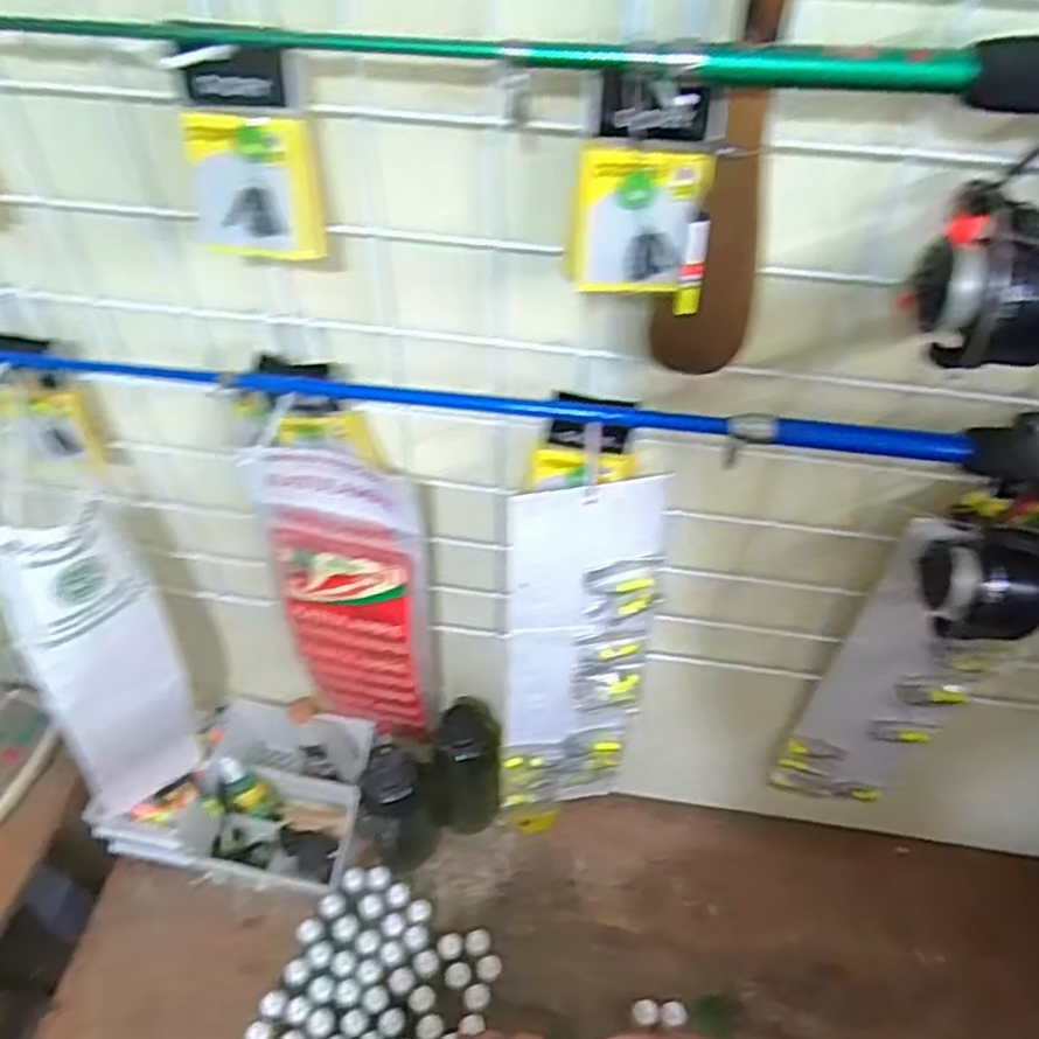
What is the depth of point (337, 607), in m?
0.623
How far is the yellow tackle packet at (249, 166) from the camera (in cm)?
36.4
